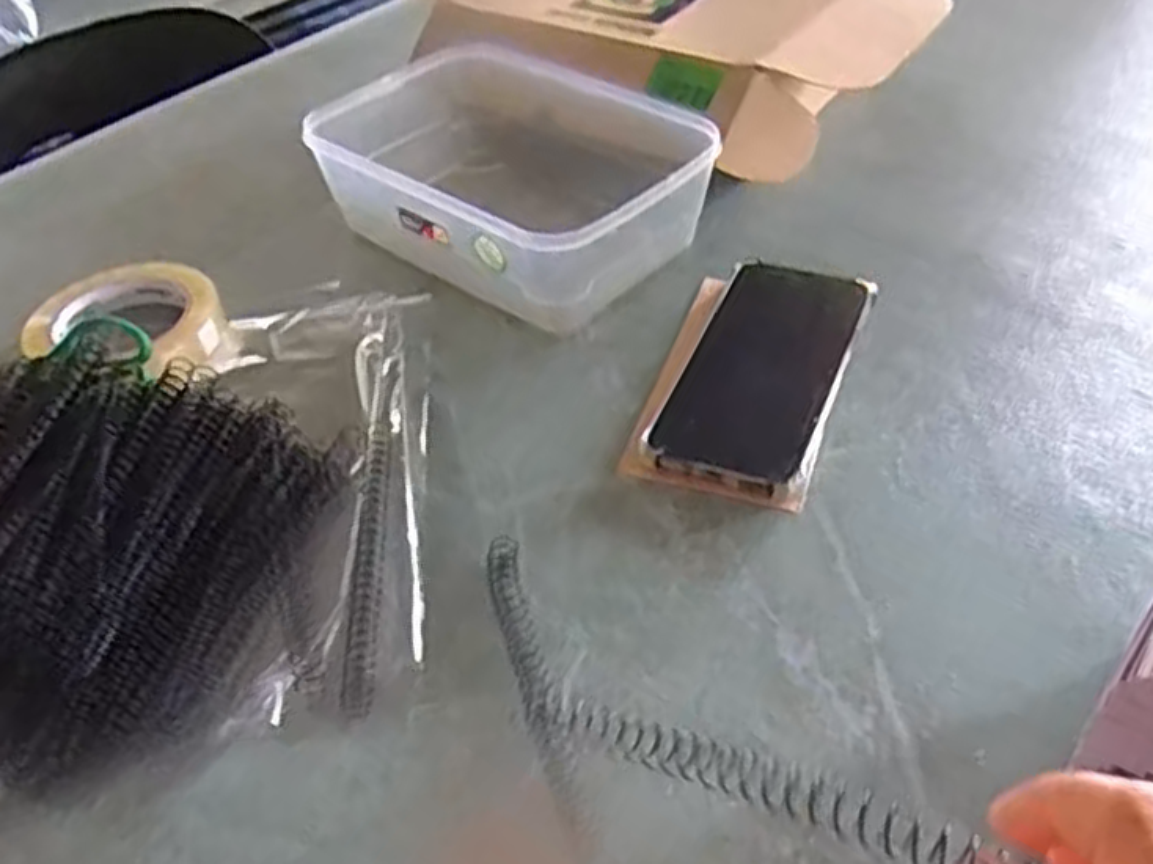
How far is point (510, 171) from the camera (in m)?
0.62
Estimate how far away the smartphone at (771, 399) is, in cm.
54.6
